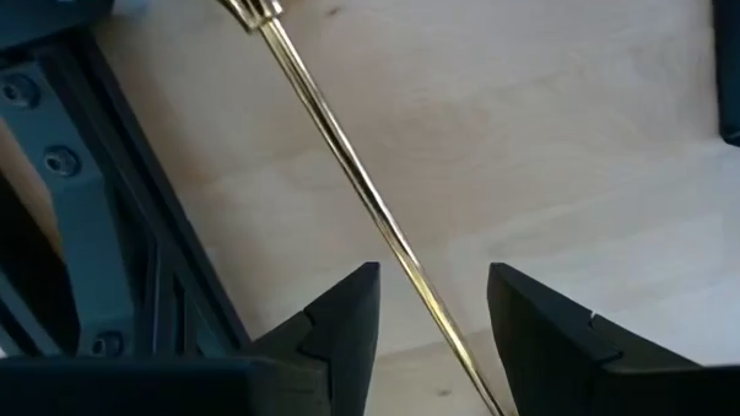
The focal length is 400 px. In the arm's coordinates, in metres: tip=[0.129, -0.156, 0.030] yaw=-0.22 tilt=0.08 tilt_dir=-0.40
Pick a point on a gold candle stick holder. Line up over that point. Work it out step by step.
Gold candle stick holder: pixel (356, 181)
Going straight down, the gripper lands at: (415, 221)
Gap right in the image ≈ -0.021 m
Gap up in the image ≈ 0.016 m
Image right, in the arm's axes = (cos(yaw), sin(yaw)) = (cos(-0.22), sin(-0.22)) = (0.976, -0.218)
Image up, in the arm's axes = (-sin(yaw), cos(yaw)) = (0.218, 0.976)
Move = gap right × image right + gap up × image up = -0.021 × (0.976, -0.218) + 0.016 × (0.218, 0.976) = (-0.017, 0.020) m
New position = tip + move = (0.129, -0.156) + (-0.017, 0.020) = (0.112, -0.136) m
Length of the move = √((-0.017)² + 0.020²) = 0.026 m
Lined up before the move (within 0.02 m)? 0.026 ≥ 0.02, so no
